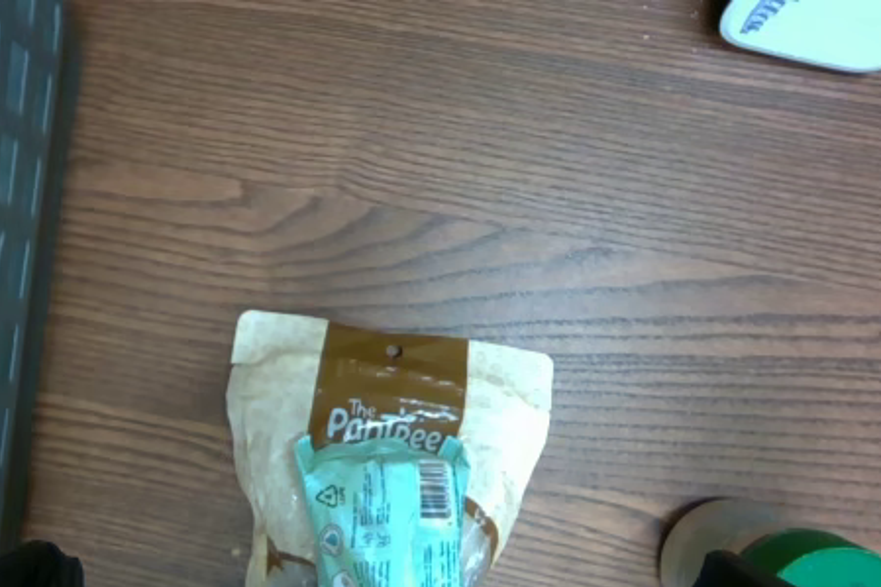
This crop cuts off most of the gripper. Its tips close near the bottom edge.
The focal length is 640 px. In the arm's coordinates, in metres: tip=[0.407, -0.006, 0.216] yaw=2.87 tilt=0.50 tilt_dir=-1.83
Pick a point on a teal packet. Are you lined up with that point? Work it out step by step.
Teal packet: pixel (383, 487)
Where the gripper would land: (379, 450)
Gap right in the picture ≈ 0.002 m
Gap up in the picture ≈ -0.015 m
Picture right, in the arm's axes = (cos(yaw), sin(yaw)) = (cos(2.87), sin(2.87)) = (-0.963, 0.268)
Picture up, in the arm's axes = (-sin(yaw), cos(yaw)) = (-0.268, -0.963)
Move = gap right · picture right + gap up · picture up = 0.002 · (-0.963, 0.268) + (-0.015) · (-0.268, -0.963) = (0.002, 0.015) m
New position = tip + move = (0.407, -0.006) + (0.002, 0.015) = (0.409, 0.009) m
Distance to move = √(0.002² + 0.015²) = 0.015 m
Lined up (within 0.02 m)? 0.015 < 0.02, so yes
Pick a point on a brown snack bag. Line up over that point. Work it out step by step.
Brown snack bag: pixel (340, 383)
Where the gripper would land: (379, 450)
Gap right in the picture ≈ -0.018 m
Gap up in the picture ≈ 0.028 m
Picture right, in the arm's axes = (cos(yaw), sin(yaw)) = (cos(2.87), sin(2.87)) = (-0.963, 0.268)
Picture up, in the arm's axes = (-sin(yaw), cos(yaw)) = (-0.268, -0.963)
Move = gap right · picture right + gap up · picture up = -0.018 · (-0.963, 0.268) + 0.028 · (-0.268, -0.963) = (0.010, -0.032) m
New position = tip + move = (0.407, -0.006) + (0.010, -0.032) = (0.417, -0.038) m
Distance to move = √(0.010² + (-0.032)²) = 0.034 m
Already lined up (within 0.02 m)? 0.034 ≥ 0.02, so no
